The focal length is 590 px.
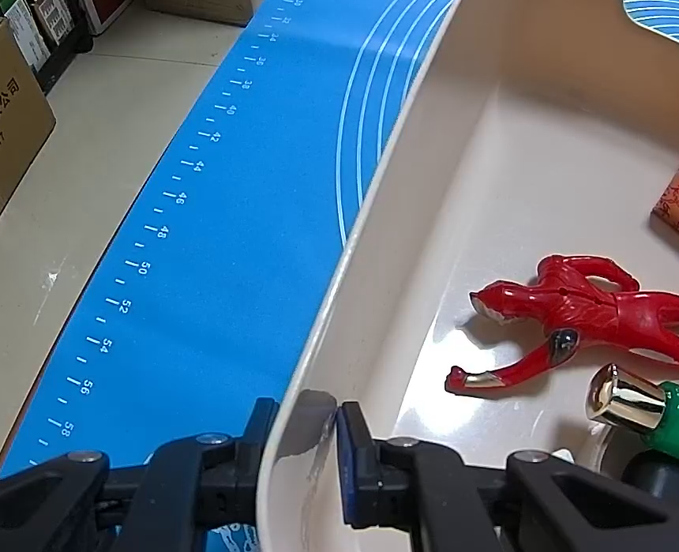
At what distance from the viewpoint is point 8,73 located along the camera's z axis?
0.722 meters

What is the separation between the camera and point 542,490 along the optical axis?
3.10 inches

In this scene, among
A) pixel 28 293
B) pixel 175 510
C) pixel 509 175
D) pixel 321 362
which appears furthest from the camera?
pixel 28 293

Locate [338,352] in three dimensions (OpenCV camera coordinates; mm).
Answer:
(0, 16, 126)

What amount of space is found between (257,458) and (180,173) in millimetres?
200

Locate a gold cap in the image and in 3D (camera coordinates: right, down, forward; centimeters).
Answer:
(627, 399), at (9.9, 4.2, 18.1)

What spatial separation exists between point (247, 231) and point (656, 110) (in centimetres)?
22.2

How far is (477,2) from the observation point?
0.180 meters

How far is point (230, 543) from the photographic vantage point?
19.7 centimetres

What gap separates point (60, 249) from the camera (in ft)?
2.519

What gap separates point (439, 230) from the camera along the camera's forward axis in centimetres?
24.5

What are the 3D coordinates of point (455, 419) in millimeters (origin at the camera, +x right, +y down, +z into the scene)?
(44, 54, 216)

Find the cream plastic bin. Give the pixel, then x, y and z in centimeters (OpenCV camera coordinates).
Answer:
(388, 168), at (1.1, -2.4, 13.0)

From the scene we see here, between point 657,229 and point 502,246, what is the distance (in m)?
0.086

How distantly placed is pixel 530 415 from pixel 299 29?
24.5 cm

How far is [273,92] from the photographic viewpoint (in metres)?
0.298

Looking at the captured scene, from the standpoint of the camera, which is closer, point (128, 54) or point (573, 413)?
point (573, 413)

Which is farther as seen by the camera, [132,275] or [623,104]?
[623,104]

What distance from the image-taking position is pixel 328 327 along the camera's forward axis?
0.363ft
